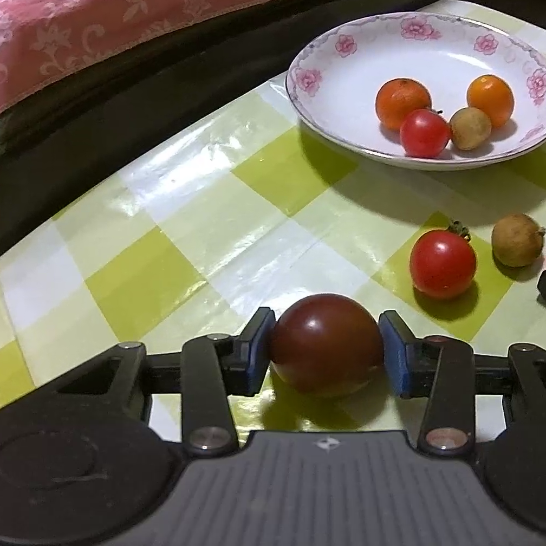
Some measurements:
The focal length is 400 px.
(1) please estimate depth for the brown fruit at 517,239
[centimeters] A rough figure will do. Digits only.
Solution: 18
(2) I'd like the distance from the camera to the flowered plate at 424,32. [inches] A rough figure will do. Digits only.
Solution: 12
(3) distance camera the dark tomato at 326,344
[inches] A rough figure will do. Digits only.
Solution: 5
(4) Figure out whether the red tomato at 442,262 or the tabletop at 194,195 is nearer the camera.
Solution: red tomato
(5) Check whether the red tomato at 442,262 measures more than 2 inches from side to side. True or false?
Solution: false
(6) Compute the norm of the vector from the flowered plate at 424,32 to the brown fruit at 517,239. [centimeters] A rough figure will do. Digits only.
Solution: 21
